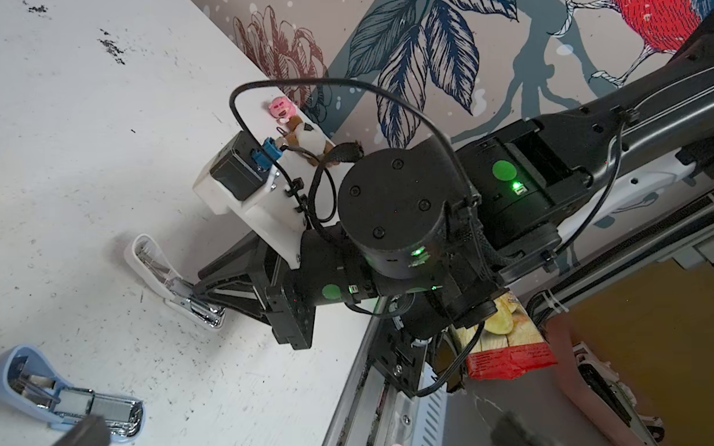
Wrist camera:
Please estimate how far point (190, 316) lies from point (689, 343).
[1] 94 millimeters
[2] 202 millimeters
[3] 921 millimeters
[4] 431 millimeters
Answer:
3
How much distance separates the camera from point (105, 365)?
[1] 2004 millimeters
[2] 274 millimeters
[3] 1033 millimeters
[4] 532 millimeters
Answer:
2
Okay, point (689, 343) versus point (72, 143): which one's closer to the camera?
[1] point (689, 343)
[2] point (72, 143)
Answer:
2
